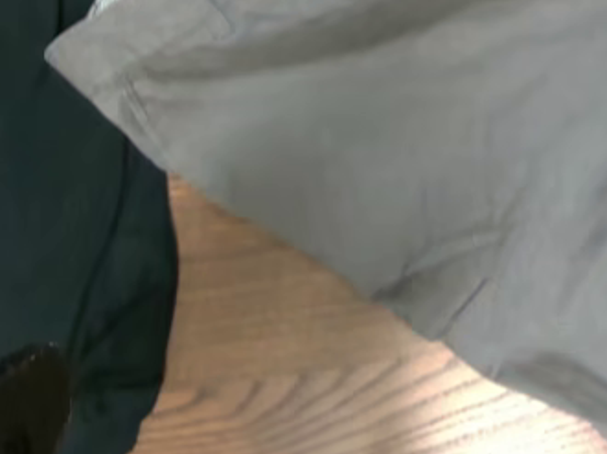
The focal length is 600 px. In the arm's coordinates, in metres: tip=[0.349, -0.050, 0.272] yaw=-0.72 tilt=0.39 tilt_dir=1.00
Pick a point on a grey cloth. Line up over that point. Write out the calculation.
Grey cloth: at (519, 74)
Where the gripper would land: (382, 188)
Gap right in the picture ≈ 0.083 m
Gap up in the picture ≈ 0.071 m
Picture right, in the arm's axes = (cos(yaw), sin(yaw)) = (cos(-0.72), sin(-0.72)) = (0.752, -0.659)
Picture up, in the arm's axes = (-sin(yaw), cos(yaw)) = (0.659, 0.752)
Move = gap right × picture right + gap up × picture up = 0.083 × (0.752, -0.659) + 0.071 × (0.659, 0.752) = (0.109, -0.001) m
Target = tip + move = (0.349, -0.050) + (0.109, -0.001) = (0.458, -0.051) m
Length of the move = √(0.109² + (-0.001)²) = 0.109 m
Lined up before moving (within 0.02 m)? 0.109 ≥ 0.02, so no
